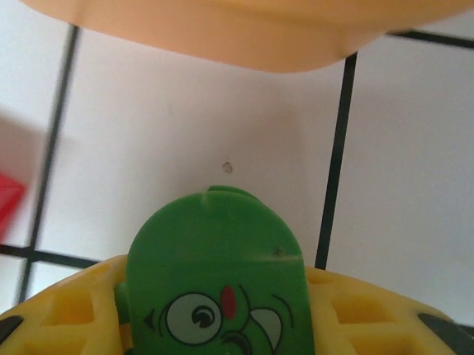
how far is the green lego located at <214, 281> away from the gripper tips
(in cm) Estimated at 3 cm.
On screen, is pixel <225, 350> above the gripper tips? No.
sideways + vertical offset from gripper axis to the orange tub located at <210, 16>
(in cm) 0 cm to the left and 7 cm up should do it.
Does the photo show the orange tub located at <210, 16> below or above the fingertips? The orange tub located at <210, 16> appears above the fingertips in the photo.
